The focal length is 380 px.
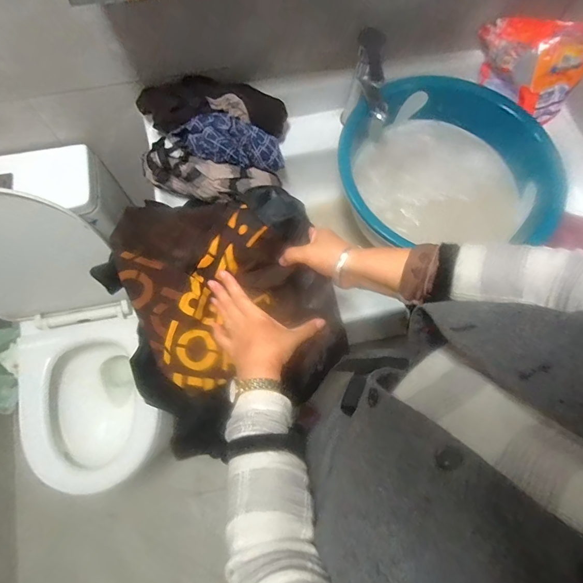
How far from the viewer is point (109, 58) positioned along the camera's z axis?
0.636 meters

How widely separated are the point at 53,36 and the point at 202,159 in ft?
0.896

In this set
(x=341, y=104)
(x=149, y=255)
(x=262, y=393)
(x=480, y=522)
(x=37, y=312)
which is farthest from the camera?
(x=37, y=312)

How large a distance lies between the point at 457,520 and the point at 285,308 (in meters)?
0.380

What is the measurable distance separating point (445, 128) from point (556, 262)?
0.494 metres

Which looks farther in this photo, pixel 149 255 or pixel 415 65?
pixel 415 65

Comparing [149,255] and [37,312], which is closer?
[149,255]

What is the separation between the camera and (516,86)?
0.762 m

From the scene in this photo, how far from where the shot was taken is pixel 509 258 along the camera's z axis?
39.7 centimetres

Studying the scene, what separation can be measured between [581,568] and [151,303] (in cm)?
53.4

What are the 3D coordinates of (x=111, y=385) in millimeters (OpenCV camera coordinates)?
(-556, 291, 1158)

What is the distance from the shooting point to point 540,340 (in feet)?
0.859

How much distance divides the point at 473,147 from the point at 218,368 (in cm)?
64.9

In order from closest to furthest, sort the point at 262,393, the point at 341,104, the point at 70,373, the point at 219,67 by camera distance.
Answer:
the point at 262,393, the point at 219,67, the point at 341,104, the point at 70,373

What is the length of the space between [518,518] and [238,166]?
664 millimetres

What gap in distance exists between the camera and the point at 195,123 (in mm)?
676

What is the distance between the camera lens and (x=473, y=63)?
2.571 feet

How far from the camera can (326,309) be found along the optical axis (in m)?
0.556

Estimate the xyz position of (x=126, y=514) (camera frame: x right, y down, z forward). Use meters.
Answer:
(-0.540, 0.728, 1.215)

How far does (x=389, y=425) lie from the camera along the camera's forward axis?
263mm

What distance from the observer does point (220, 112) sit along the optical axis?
69.0 cm

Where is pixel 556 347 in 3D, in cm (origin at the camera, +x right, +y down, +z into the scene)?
(17.3, 3.7, 25.0)

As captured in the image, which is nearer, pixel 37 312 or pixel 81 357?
pixel 37 312
